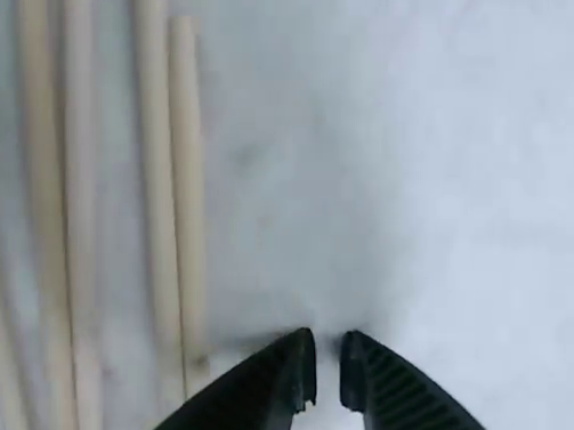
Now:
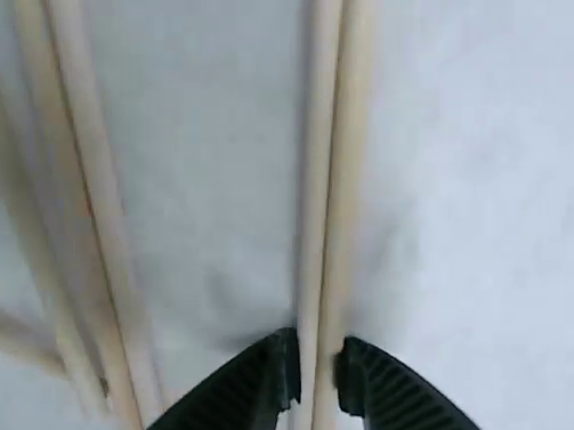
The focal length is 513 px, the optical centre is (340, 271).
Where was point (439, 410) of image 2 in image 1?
on the gripper
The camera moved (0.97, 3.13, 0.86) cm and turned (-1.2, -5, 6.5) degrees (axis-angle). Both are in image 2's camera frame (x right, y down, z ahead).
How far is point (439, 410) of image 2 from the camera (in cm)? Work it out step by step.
In image 1: it moves with the camera, so can't triangulate
Estimated depth ≈ 9.9 cm
